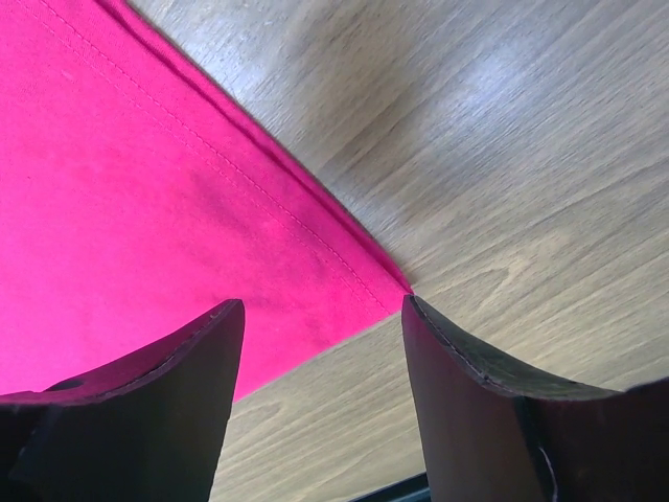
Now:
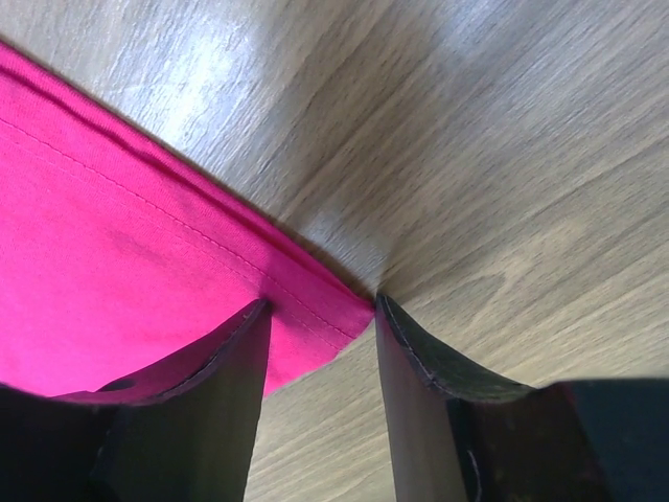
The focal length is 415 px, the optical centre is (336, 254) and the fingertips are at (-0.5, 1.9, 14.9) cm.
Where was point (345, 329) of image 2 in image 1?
[385, 304]
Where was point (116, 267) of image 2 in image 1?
[207, 234]
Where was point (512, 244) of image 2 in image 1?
[517, 245]
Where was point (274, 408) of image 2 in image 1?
[302, 378]
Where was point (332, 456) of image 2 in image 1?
[341, 431]
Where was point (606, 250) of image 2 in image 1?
[582, 256]
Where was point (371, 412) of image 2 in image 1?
[384, 387]
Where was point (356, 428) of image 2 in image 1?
[368, 403]
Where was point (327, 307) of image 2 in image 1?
[375, 282]
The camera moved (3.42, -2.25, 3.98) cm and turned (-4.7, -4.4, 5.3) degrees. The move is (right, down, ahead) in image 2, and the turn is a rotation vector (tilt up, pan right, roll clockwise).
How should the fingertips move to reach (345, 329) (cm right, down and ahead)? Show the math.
In image 1: (385, 304)
Lens distortion: small
Corrected for the turn = (385, 304) rotated by (4.7, 4.4, -5.3) degrees = (420, 264)
Parallax in x = 420 - 345 = 75 px
Pixels from centre = 420 - 336 = 84 px
Depth = (focal length × move right - pixels from centre × move ahead) / parallax = (415 × 3.42 - 84 × 3.98) / 75 = (1419.3 - 334.32) / 75 = 1084.98 / 75 = 14.5 cm
Right of the camera = (x - centre x) × depth / focal length = (345 - 336) × 14.5 / 415 = 0.3 cm
Down from the camera = (y - centre y) × depth / focal length = (329 - 254) × 14.5 / 415 = 2.6 cm
From the fingertips = (right, down, depth) - fingertips = (0.3, 2.6, 14.5) - (-0.5, 1.9, 14.9) = (0.8, 0.7, -0.4) cm
Between the fingers? yes
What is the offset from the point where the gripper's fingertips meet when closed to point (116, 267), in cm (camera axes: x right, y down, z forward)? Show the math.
In image 1: (207, 234)
Lens distortion: small
Corrected for the turn = (207, 234) rotated by (4.7, 4.4, -5.3) degrees = (238, 211)
Parallax in x = 238 - 116 = 122 px
Pixels from centre = 238 - 336 = -98 px
Depth = (focal length × move right - pixels from centre × move ahead) / parallax = (415 × 3.42 - (-98) × 3.98) / 122 = (1419.3 - (-390.04)) / 122 = 1809.34 / 122 = 14.8 cm
Right of the camera = (x - centre x) × depth / focal length = (116 - 336) × 14.8 / 415 = -7.8 cm
Down from the camera = (y - centre y) × depth / focal length = (267 - 254) × 14.8 / 415 = 0.5 cm
From the fingertips = (right, down, depth) - fingertips = (-7.8, 0.5, 14.8) - (-0.5, 1.9, 14.9) = (-7.3, -1.4, -0.1) cm
Between the fingers? no
